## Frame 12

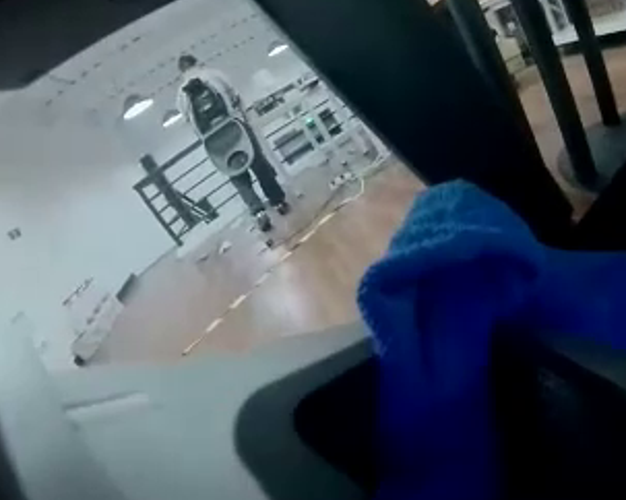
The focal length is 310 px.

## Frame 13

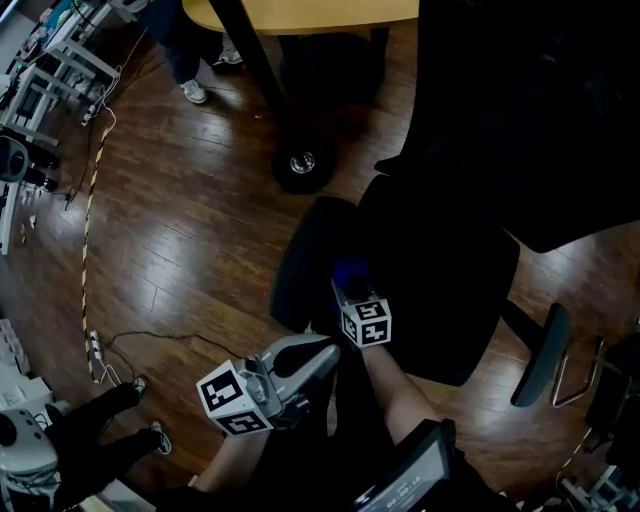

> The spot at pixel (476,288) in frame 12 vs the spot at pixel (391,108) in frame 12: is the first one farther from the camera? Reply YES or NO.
NO
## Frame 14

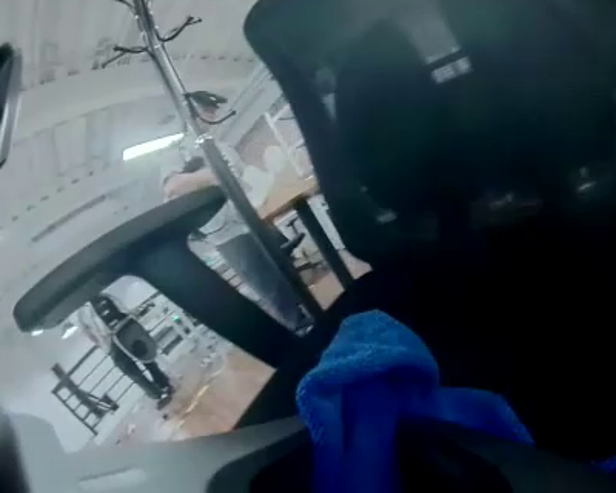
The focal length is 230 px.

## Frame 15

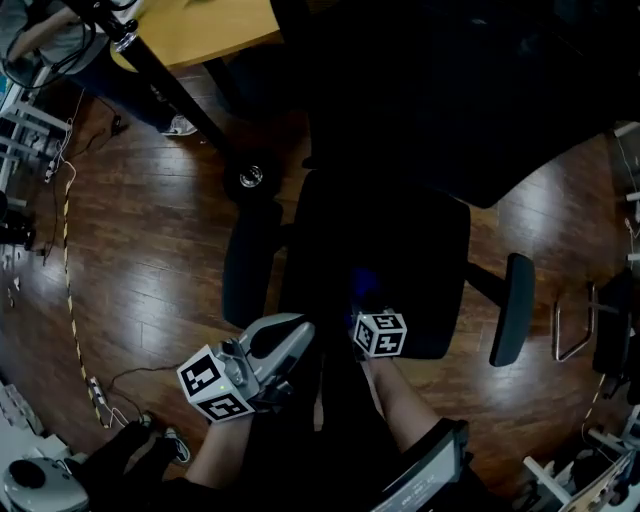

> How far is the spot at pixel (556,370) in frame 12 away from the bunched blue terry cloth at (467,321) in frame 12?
2.7 centimetres
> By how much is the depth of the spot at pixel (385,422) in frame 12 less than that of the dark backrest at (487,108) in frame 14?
8.1 centimetres
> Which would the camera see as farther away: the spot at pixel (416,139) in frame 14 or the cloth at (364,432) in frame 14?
The spot at pixel (416,139) in frame 14
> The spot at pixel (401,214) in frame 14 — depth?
27.0 centimetres
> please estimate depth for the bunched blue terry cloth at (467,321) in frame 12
8.1 centimetres
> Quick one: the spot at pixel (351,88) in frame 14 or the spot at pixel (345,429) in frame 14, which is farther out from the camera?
The spot at pixel (351,88) in frame 14
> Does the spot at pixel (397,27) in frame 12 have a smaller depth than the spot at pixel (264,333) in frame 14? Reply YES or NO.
YES
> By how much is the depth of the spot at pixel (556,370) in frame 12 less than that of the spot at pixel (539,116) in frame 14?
7.6 centimetres
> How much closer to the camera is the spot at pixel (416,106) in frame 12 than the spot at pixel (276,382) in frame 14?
12.5 centimetres
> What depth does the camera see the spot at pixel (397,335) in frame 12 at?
8.3 centimetres
